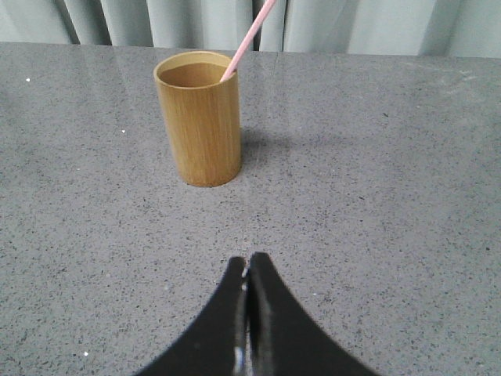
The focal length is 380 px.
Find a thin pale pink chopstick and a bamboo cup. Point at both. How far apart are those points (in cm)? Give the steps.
Thin pale pink chopstick: pixel (256, 27), depth ~ 34.5 cm
Bamboo cup: pixel (199, 105), depth ~ 36.3 cm
Difference across the image ~ 8.4 cm
Depth difference = 36.3 - 34.5 = 1.8 cm
Distance = sqrt(difference across the image**2 + depth difference**2) = sqrt(8.4**2 + 1.8**2) = 8.6 cm
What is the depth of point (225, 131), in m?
0.395
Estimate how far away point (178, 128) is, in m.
0.387
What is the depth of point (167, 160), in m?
0.476
